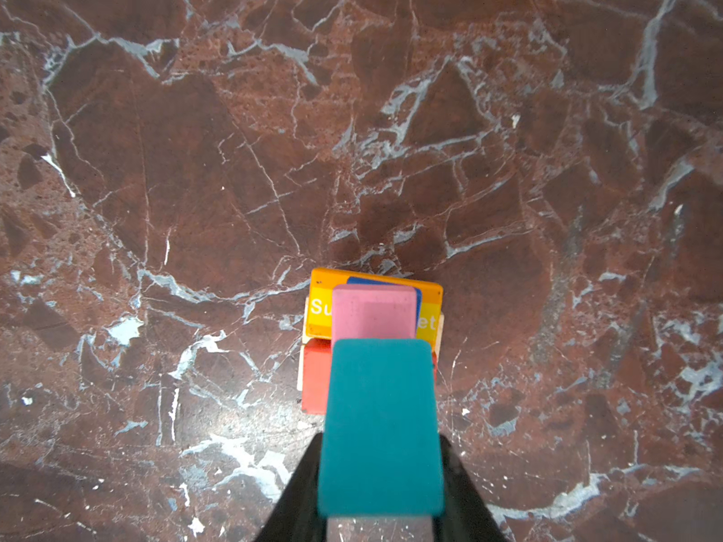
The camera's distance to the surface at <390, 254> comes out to 6.9 inches.
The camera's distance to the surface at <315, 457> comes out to 3.2 inches.
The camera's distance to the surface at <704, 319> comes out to 6.5 inches.
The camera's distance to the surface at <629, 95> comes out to 6.2 inches.
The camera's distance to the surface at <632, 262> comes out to 6.5 inches.
